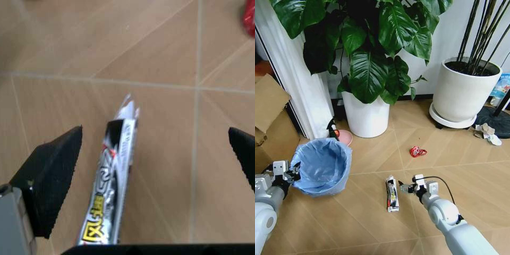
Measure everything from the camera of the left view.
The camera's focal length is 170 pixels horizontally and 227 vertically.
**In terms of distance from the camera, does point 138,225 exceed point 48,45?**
no

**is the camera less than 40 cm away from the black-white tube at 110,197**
yes

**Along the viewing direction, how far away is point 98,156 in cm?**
27.7 cm

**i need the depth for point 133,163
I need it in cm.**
26.1 cm

